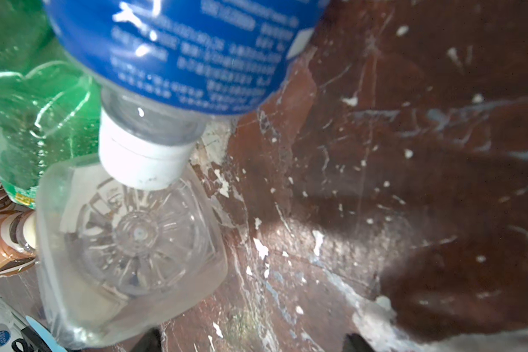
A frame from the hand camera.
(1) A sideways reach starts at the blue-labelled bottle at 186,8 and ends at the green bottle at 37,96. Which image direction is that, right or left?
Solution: left
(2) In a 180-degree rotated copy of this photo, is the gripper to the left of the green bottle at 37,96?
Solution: yes
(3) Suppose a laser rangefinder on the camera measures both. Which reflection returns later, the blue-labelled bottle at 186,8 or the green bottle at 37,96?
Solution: the green bottle
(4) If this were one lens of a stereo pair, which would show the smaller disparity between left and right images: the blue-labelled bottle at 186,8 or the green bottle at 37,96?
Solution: the green bottle
